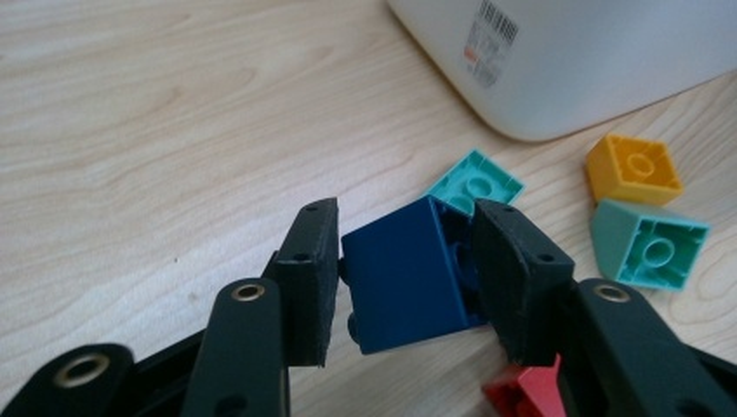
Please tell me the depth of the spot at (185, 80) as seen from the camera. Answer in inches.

8.2 in

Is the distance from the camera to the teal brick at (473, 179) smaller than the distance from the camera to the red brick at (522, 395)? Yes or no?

No

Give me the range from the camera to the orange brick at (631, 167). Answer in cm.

18.4 cm

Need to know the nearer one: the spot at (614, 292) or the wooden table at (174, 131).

The spot at (614, 292)

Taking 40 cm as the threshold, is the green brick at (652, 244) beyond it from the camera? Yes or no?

No

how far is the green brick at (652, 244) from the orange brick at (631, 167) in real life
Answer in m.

0.040 m

